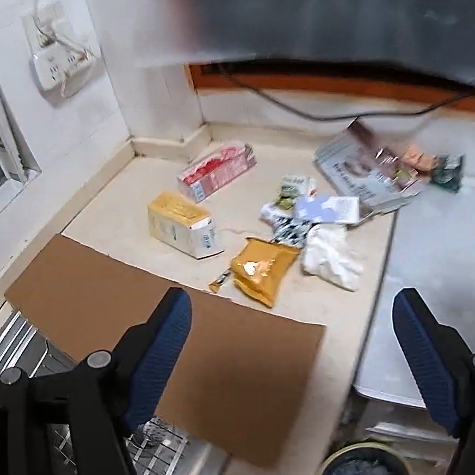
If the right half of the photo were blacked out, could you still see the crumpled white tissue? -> No
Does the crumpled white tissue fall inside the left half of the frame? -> No
